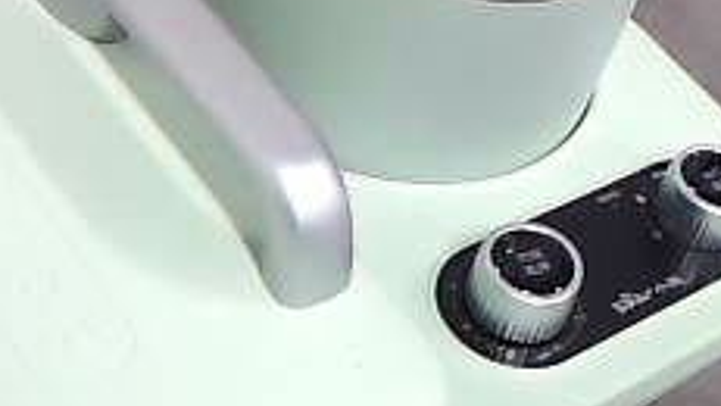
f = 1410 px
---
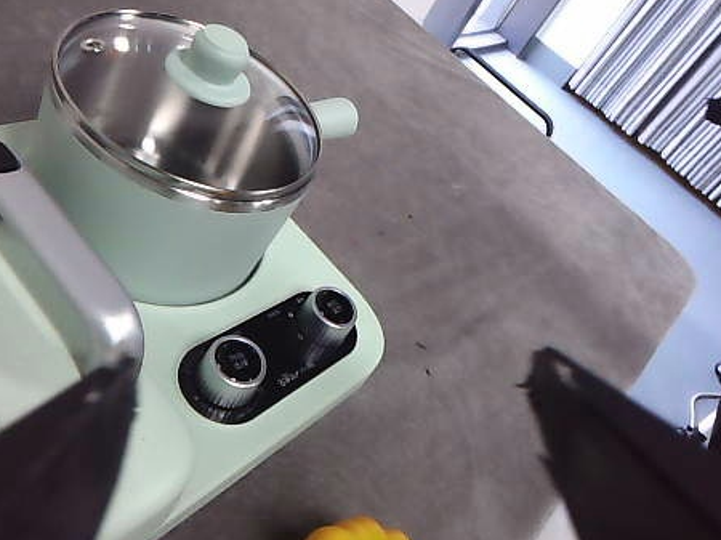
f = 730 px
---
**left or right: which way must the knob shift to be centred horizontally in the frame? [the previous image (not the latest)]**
Left.

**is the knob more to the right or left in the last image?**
Left.

